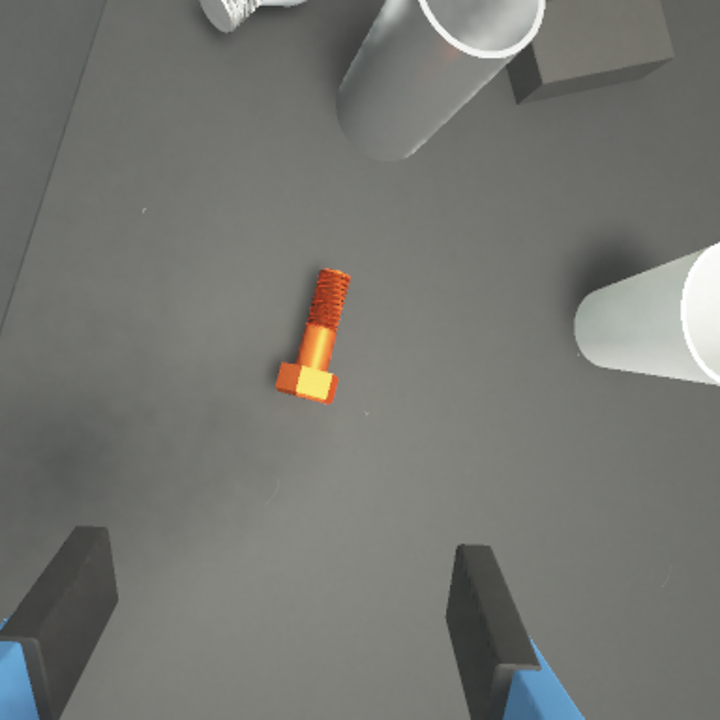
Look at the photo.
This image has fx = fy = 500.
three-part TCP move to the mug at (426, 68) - 55mm right, then 144mm up, then 167mm forward.
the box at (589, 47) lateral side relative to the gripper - Right.
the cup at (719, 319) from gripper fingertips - 342mm.
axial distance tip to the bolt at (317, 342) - 169mm.
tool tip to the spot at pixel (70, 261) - 224mm.
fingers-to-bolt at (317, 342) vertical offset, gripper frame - 7mm up.
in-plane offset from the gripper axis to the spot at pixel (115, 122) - 113mm left, then 125mm up.
